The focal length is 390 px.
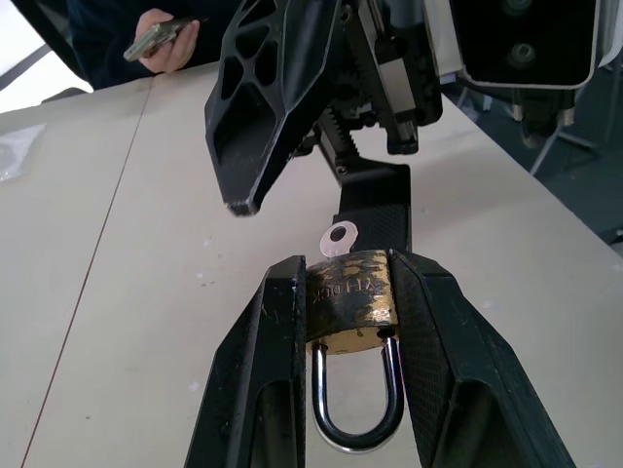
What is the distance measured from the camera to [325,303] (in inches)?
3.56

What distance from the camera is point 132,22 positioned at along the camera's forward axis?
0.676 meters

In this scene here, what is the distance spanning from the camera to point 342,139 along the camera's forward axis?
15.1cm

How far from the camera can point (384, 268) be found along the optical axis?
92 mm

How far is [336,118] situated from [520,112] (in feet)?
0.212

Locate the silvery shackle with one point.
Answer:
[358, 409]

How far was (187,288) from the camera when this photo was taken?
28.7cm

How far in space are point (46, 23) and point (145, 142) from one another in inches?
29.74

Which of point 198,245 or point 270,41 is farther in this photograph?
point 198,245

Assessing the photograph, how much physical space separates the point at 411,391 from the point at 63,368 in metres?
0.263

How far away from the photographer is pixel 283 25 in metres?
0.087

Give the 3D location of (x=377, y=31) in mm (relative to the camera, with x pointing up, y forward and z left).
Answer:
(57, 107, -18)

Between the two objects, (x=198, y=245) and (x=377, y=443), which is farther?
(x=198, y=245)

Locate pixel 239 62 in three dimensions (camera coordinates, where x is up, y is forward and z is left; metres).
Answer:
(0.042, 0.093, 0.017)

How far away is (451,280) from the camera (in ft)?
0.247

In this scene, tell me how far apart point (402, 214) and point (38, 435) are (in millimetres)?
245

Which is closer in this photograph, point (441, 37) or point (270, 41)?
point (270, 41)

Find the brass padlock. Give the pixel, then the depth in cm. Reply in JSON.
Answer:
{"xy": [350, 304], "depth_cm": 8.8}

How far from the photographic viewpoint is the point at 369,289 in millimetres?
89
